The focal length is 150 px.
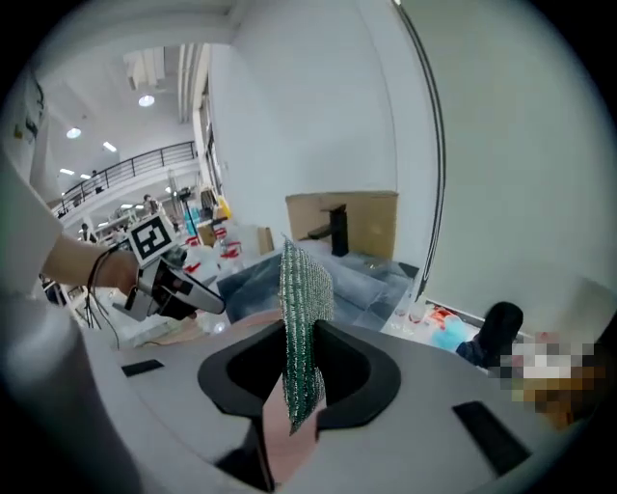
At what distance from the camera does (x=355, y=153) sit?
1.458ft

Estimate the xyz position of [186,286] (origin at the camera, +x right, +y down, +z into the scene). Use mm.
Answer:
(-179, 60, 178)

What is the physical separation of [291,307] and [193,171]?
20.971ft

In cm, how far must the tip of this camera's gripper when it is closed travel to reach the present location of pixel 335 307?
38.7

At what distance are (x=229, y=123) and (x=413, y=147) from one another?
1.715 m

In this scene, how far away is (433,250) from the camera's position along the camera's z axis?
492 millimetres

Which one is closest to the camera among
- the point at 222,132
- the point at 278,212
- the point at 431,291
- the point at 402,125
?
the point at 402,125

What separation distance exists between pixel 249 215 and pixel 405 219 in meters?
1.412

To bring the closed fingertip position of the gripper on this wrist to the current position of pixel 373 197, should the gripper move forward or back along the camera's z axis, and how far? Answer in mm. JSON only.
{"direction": "forward", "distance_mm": 319}

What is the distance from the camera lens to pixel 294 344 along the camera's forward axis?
0.090 m

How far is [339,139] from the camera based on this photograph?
18.30 inches

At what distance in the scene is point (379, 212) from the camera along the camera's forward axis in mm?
429

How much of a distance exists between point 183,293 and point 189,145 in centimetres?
647.3

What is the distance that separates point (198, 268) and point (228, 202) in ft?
4.889

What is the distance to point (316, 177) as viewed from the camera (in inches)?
24.10

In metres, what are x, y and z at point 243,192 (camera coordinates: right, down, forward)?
(-0.651, -0.548, 1.387)

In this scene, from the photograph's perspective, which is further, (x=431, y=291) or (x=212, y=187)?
(x=212, y=187)

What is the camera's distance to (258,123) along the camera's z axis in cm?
79.7

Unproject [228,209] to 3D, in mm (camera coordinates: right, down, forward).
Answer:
(-1231, -562, 2091)

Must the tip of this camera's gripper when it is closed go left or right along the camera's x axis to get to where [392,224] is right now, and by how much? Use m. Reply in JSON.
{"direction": "right", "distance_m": 0.271}

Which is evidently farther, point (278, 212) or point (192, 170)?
point (192, 170)

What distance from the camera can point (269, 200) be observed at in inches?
39.72

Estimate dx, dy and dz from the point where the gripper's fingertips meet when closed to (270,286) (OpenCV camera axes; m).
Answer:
(-0.145, 0.115, 0.481)

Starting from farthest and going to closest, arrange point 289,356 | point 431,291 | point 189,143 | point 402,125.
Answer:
point 189,143 > point 431,291 > point 402,125 > point 289,356

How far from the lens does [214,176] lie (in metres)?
3.674

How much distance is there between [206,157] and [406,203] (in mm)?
5670
